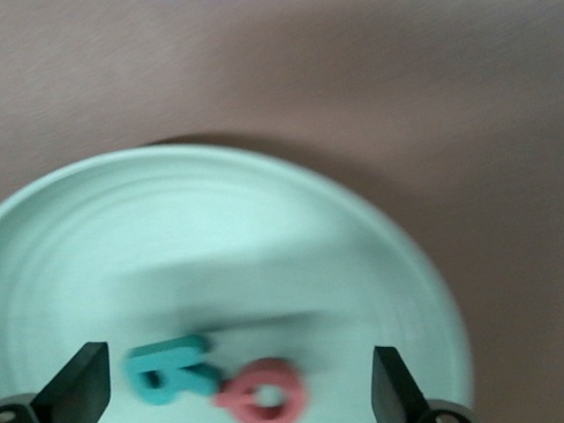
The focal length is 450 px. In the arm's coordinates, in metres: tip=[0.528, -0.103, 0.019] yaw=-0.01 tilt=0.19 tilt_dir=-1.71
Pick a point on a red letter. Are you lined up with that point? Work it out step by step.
Red letter: at (264, 391)
Spot straight below the gripper: (246, 334)
Offset right in the picture ≈ 0.007 m
Offset up in the picture ≈ -0.027 m
Picture right, in the arm's axes = (cos(yaw), sin(yaw)) = (cos(-0.01), sin(-0.01)) = (1.000, -0.010)
Picture up, in the arm's axes = (-sin(yaw), cos(yaw)) = (0.010, 1.000)
Move = offset right * picture right + offset up * picture up = 0.007 * (1.000, -0.010) + (-0.027) * (0.010, 1.000) = (0.007, -0.027) m
Target = tip + move = (0.528, -0.103) + (0.007, -0.027) = (0.535, -0.130) m
Length of the move = sqrt(0.007^2 + (-0.027)^2) = 0.028 m
Lined up (within 0.02 m)? 0.028 >= 0.02, so no
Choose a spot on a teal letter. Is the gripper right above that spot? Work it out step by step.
Teal letter: at (171, 371)
Spot straight below the gripper: (246, 334)
Offset right in the picture ≈ -0.031 m
Offset up in the picture ≈ -0.012 m
Picture right, in the arm's axes = (cos(yaw), sin(yaw)) = (cos(-0.01), sin(-0.01)) = (1.000, -0.010)
Picture up, in the arm's axes = (-sin(yaw), cos(yaw)) = (0.010, 1.000)
Move = offset right * picture right + offset up * picture up = -0.031 * (1.000, -0.010) + (-0.012) * (0.010, 1.000) = (-0.031, -0.012) m
Target = tip + move = (0.528, -0.103) + (-0.031, -0.012) = (0.497, -0.115) m
Length of the move = sqrt((-0.031)^2 + (-0.012)^2) = 0.033 m
Lined up (within 0.02 m)? 0.033 >= 0.02, so no
